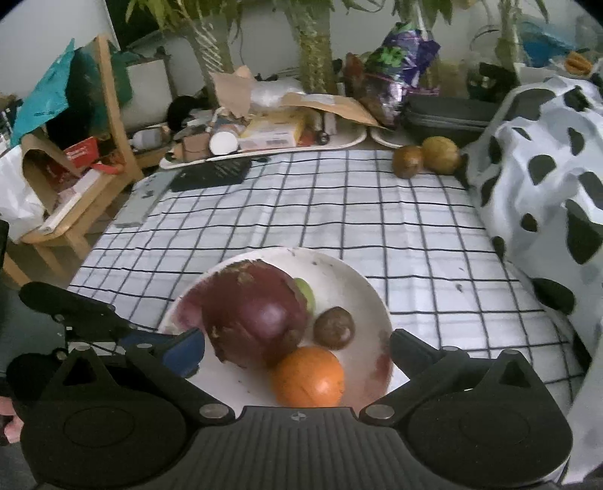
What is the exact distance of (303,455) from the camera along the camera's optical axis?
0.138 ft

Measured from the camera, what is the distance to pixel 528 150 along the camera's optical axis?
9.62 inches

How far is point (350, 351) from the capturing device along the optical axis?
215 millimetres

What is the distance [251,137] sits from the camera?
47.9 cm

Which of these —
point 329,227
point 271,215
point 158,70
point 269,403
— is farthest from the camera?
point 158,70

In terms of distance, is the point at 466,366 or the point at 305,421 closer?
the point at 305,421

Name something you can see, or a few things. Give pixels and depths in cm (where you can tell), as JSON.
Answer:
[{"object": "brown round fruit", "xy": [334, 327], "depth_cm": 21.5}, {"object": "large purple dragon fruit", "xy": [256, 316], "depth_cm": 16.8}, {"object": "green fruit", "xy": [307, 292]}, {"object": "wooden chair", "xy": [115, 116], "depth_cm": 69.9}, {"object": "white flowered plate", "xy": [361, 286], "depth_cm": 23.2}, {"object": "cow-spotted cloth", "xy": [546, 181]}]

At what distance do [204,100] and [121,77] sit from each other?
36.0 cm

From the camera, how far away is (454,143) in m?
0.360

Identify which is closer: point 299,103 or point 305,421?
point 305,421

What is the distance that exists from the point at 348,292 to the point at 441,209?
18.1 cm

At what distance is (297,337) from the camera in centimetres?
18.0

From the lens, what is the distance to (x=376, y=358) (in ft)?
0.650

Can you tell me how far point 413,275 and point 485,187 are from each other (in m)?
0.163

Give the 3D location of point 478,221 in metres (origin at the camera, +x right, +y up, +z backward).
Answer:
(0.223, 0.051, -0.295)

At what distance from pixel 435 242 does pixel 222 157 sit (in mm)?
385

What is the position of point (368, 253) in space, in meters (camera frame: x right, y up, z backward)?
(0.074, 0.009, -0.290)

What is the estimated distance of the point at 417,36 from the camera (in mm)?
338
